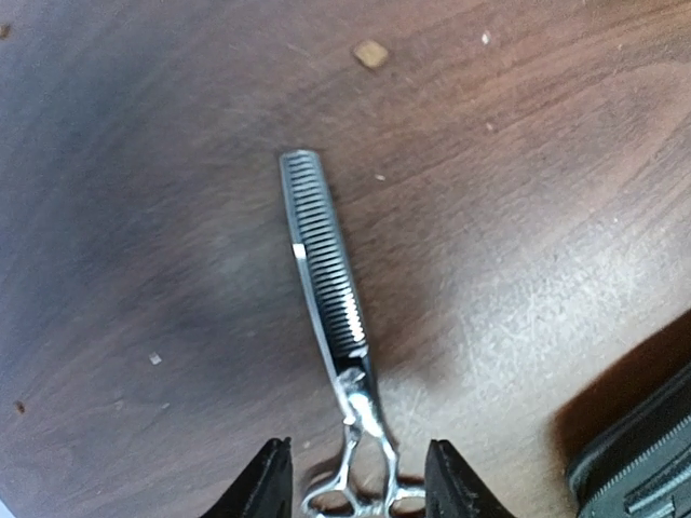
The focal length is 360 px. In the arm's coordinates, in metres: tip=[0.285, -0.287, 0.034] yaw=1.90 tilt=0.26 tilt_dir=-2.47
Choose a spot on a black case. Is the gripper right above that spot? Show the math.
Black case: pixel (634, 453)
Spot straight below the gripper: (365, 411)
Error right in the picture ≈ 0.093 m
Error up in the picture ≈ -0.007 m
Picture right, in the arm's axes = (cos(yaw), sin(yaw)) = (cos(1.90), sin(1.90)) = (-0.323, 0.946)
Picture up, in the arm's axes = (-sin(yaw), cos(yaw)) = (-0.946, -0.323)
Move = error right × picture right + error up × picture up = 0.093 × (-0.323, 0.946) + (-0.007) × (-0.946, -0.323) = (-0.023, 0.090) m
Target = tip + move = (0.285, -0.287) + (-0.023, 0.090) = (0.262, -0.197) m
Distance to move = √((-0.023)² + 0.090²) = 0.093 m
Lined up (within 0.02 m)? 0.093 ≥ 0.02, so no
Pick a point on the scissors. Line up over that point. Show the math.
Scissors: pixel (317, 240)
Spot straight below the gripper: (365, 411)
Error right in the picture ≈ -0.014 m
Error up in the picture ≈ 0.059 m
Picture right, in the arm's axes = (cos(yaw), sin(yaw)) = (cos(1.90), sin(1.90)) = (-0.323, 0.946)
Picture up, in the arm's axes = (-sin(yaw), cos(yaw)) = (-0.946, -0.323)
Move = error right × picture right + error up × picture up = -0.014 × (-0.323, 0.946) + 0.059 × (-0.946, -0.323) = (-0.051, -0.032) m
Target = tip + move = (0.285, -0.287) + (-0.051, -0.032) = (0.234, -0.319) m
Distance to move = √((-0.051)² + (-0.032)²) = 0.060 m
Lined up before moving (within 0.02 m)? 0.060 ≥ 0.02, so no
